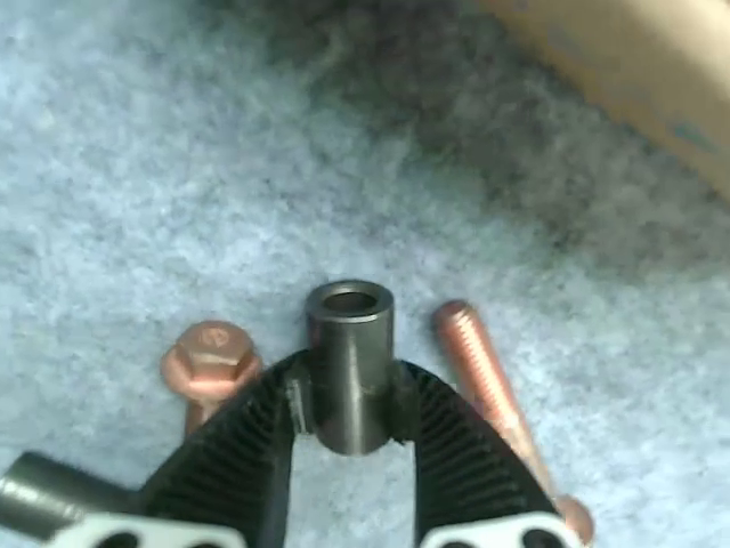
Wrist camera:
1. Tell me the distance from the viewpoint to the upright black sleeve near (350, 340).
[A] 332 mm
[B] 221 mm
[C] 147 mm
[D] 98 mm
[D] 98 mm
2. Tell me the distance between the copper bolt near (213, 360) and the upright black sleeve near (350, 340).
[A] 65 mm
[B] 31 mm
[B] 31 mm
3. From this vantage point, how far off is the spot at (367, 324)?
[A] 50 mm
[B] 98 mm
[B] 98 mm
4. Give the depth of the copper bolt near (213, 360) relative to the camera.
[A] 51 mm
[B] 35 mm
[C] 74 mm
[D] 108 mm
[D] 108 mm
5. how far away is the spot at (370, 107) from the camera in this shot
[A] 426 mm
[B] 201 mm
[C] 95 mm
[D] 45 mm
[C] 95 mm
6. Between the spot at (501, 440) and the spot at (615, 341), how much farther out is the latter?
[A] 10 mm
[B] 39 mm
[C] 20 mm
[C] 20 mm
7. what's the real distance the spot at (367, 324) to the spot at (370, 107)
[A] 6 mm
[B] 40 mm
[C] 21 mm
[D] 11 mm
[B] 40 mm
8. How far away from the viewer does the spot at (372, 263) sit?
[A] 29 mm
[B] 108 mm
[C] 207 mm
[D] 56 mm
[B] 108 mm
